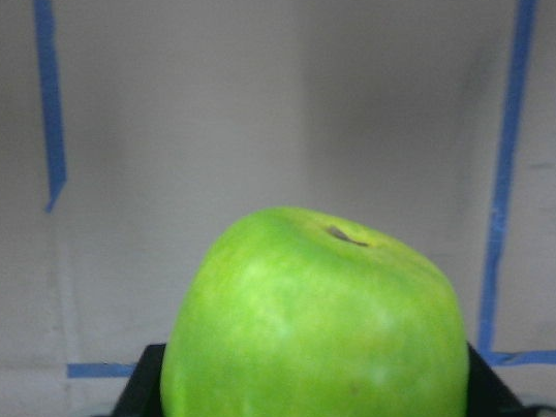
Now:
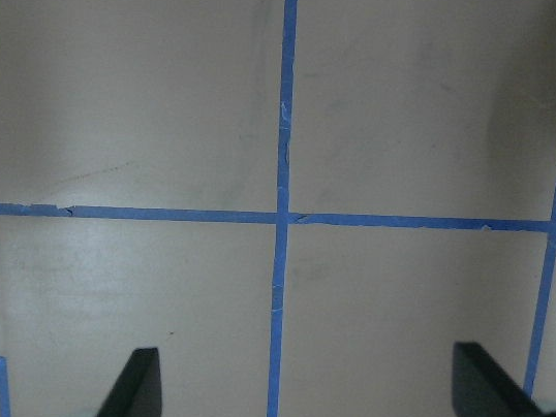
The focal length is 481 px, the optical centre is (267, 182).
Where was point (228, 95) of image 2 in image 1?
[416, 201]
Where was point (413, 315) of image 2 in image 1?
out of view
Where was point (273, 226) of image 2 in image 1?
hidden
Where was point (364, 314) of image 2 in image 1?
out of view
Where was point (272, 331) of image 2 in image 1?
out of view
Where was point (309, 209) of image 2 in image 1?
[522, 345]
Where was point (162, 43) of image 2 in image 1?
[322, 134]
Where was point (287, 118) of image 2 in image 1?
[499, 227]
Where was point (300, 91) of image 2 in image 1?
[518, 189]
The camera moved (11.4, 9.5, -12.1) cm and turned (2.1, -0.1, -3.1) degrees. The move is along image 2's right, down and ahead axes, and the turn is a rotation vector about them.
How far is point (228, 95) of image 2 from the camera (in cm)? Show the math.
Same point in image 1: (416, 201)
Lens distortion: small
With the camera's turn undone = (416, 201) rotated by (-2.1, 0.1, 3.1) degrees = (416, 227)
Disparity in x = 416 − 228 = 188 px
Pixels from centre = 416 − 267 = 149 px
Depth = (focal length × move right − pixels from centre × move ahead) / disparity = (481 × 11.4 − 149 × (-12.1)) / 188 = (5483.4 − (-1802.9)) / 188 = 7286.3 / 188 = 38.8 cm
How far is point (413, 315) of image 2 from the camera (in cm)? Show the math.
Same point in image 1: out of view, so can't triangulate
Depth by eye ≈ 42.8 cm
